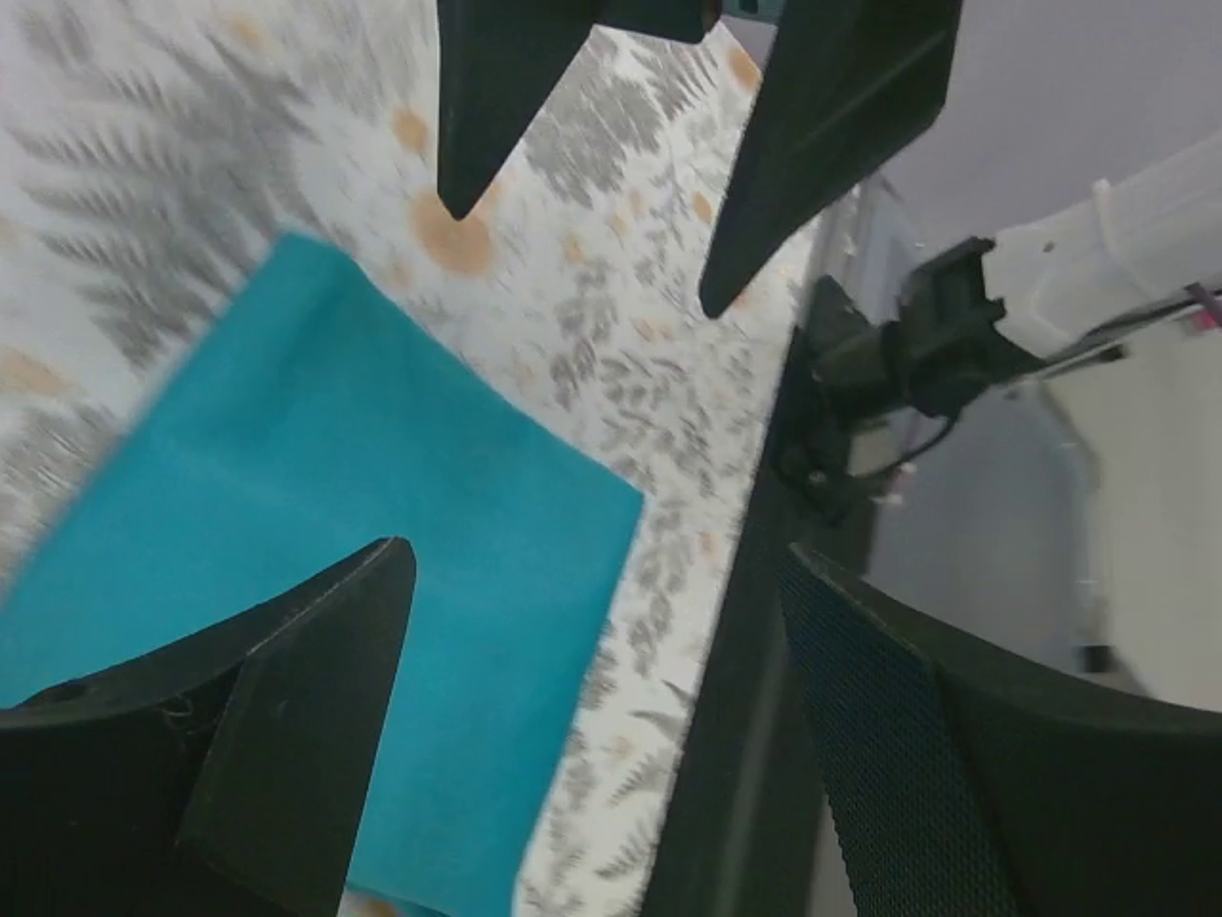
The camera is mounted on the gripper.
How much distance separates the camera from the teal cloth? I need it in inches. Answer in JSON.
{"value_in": 11.3}
